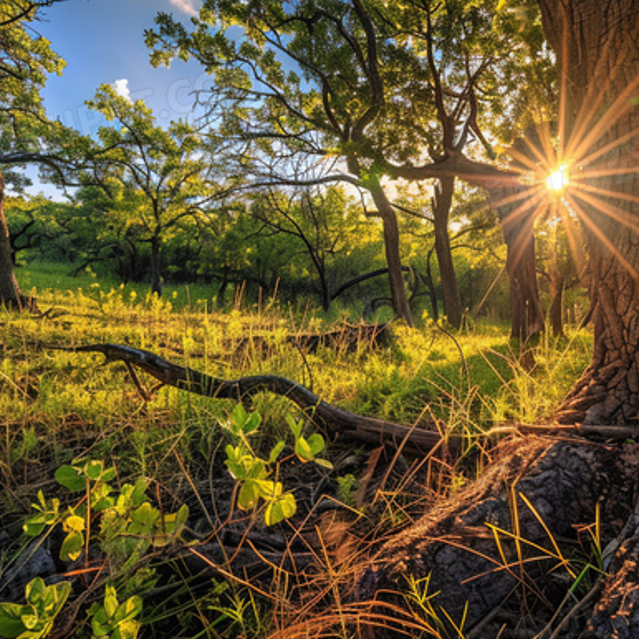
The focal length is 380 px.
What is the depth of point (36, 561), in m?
1.279
